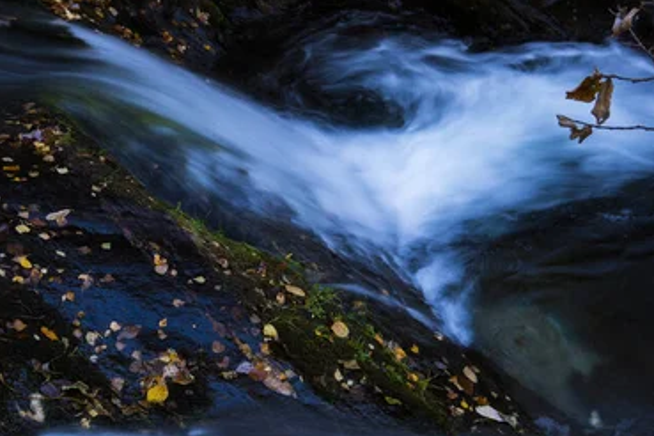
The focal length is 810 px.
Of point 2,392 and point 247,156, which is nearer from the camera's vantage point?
point 2,392

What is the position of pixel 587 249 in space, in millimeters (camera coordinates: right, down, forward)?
(2123, 255, 6606)

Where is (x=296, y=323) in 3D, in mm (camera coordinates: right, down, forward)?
(-169, 591, 4494)

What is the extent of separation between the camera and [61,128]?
5.32 metres

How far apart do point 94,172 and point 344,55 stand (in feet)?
15.0

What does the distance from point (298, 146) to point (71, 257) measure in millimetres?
3374

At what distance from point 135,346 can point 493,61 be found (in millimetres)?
6549

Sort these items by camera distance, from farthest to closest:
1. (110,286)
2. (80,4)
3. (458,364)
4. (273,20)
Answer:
(273,20) → (80,4) → (458,364) → (110,286)

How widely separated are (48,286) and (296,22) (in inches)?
232

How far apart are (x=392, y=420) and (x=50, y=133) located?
287 cm

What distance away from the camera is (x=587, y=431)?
5.07 m

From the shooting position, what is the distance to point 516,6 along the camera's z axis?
33.4 ft

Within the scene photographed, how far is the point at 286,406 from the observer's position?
13.1ft

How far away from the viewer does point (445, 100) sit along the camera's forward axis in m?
8.73

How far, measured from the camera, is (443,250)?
6478mm

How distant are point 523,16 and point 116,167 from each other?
6.54 metres

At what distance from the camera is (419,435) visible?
4200 mm

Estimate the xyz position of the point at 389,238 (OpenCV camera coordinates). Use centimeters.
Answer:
(50, 17, 649)

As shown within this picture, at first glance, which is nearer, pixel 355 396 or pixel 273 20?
pixel 355 396

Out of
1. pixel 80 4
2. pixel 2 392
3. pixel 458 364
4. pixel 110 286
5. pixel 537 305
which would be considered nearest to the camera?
pixel 2 392

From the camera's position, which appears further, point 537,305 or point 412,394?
point 537,305

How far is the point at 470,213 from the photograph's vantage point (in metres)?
6.98

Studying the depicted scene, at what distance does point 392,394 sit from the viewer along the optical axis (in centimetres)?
433
